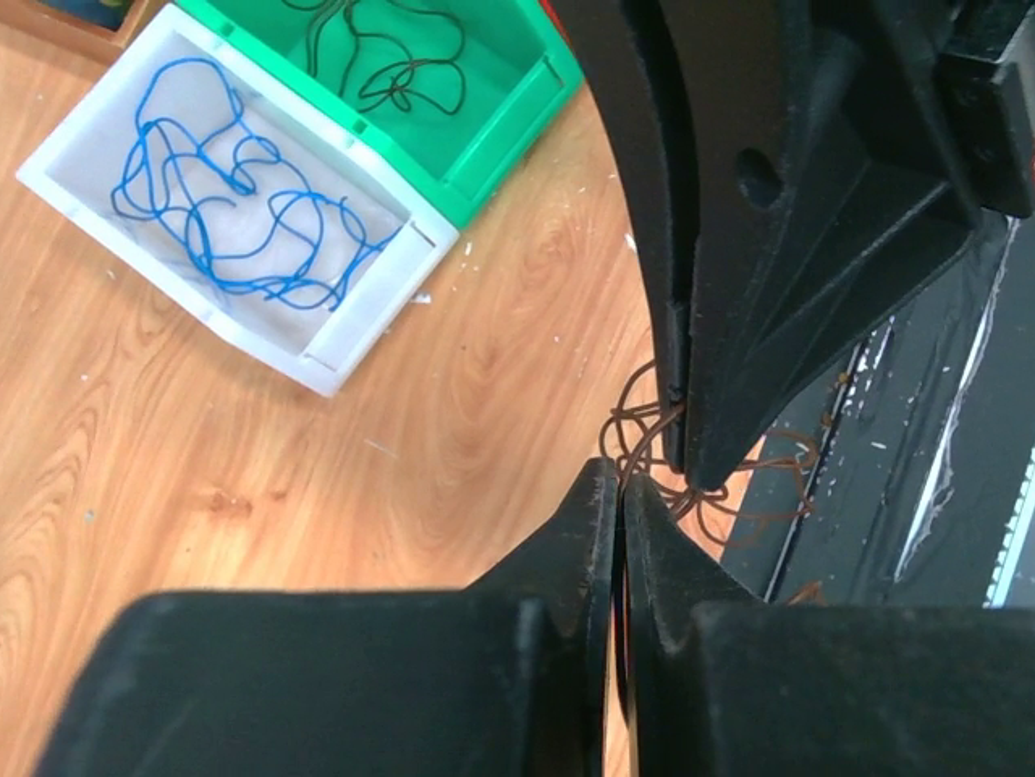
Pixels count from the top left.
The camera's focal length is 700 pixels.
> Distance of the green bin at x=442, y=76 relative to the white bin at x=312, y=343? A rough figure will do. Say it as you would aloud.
Nineteen centimetres.
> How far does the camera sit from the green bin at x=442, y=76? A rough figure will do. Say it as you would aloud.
Forty-four centimetres.
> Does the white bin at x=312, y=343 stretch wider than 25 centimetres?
No.
